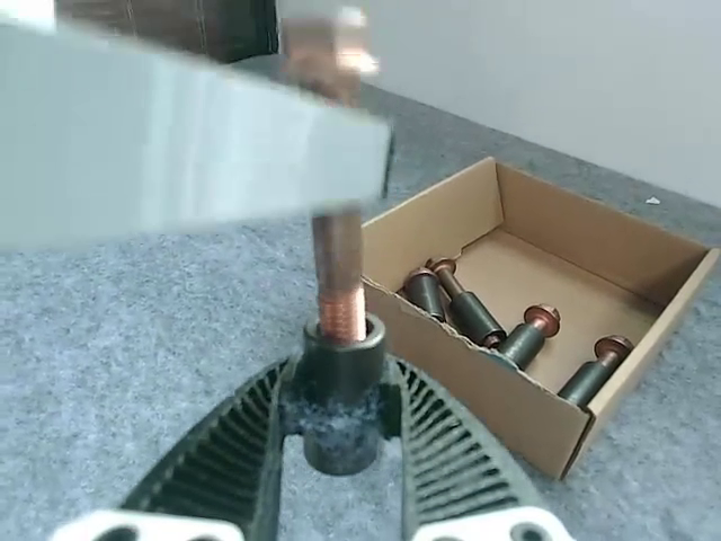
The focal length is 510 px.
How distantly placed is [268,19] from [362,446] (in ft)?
2.340

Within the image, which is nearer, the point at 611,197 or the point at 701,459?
the point at 701,459

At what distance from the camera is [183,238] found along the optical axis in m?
0.362

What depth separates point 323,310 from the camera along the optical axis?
0.103m

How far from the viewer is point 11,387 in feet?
0.841

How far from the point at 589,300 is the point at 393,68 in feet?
1.274

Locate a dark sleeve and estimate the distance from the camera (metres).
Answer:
[338,434], 0.106 metres

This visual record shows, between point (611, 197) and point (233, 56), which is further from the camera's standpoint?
point (233, 56)

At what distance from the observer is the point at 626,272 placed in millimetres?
315

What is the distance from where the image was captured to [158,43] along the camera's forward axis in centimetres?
63.3

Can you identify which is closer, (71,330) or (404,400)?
(404,400)

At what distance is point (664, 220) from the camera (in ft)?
1.282

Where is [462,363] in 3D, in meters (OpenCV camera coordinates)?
(0.040, 0.042, 0.229)

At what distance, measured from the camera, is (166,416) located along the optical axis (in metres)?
0.244

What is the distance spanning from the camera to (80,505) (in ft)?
0.687

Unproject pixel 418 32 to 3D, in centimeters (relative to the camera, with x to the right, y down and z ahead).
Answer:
(4.8, -25.4, 54.3)

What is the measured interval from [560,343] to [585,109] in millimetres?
260

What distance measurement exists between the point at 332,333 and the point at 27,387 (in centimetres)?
23.1
